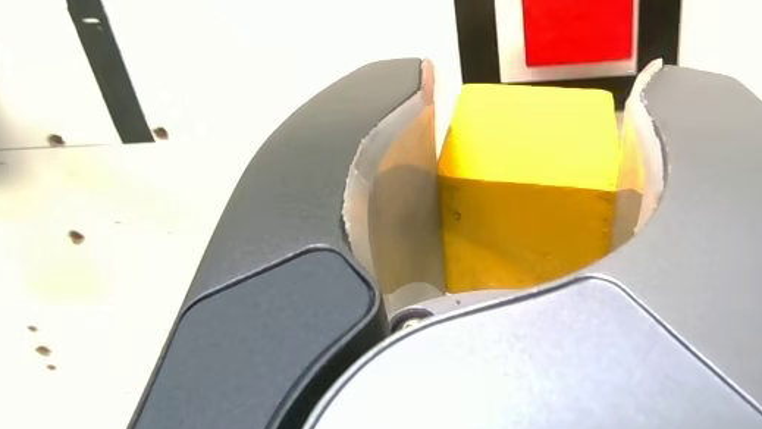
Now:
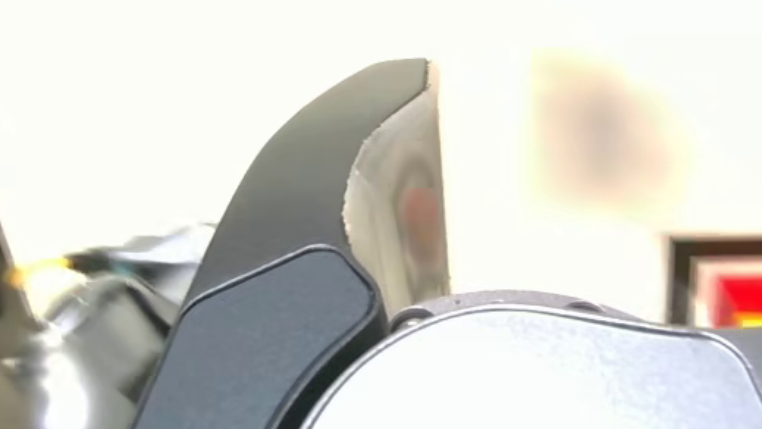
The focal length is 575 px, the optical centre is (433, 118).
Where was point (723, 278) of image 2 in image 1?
out of view
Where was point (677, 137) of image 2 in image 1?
out of view
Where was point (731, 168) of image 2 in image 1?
out of view
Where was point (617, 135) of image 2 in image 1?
out of view
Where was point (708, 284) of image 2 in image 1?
out of view
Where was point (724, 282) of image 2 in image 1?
out of view
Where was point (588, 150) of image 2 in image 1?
out of view
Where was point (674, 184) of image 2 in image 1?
out of view
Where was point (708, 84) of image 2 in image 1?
out of view
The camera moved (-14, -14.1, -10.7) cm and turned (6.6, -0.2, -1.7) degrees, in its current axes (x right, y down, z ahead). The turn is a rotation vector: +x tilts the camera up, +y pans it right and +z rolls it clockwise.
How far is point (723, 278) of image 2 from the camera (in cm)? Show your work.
Match in image 1: out of view, so can't triangulate
Depth ~ 35.4 cm
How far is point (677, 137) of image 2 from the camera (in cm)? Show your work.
Match in image 1: out of view, so can't triangulate
Depth ~ 33.2 cm
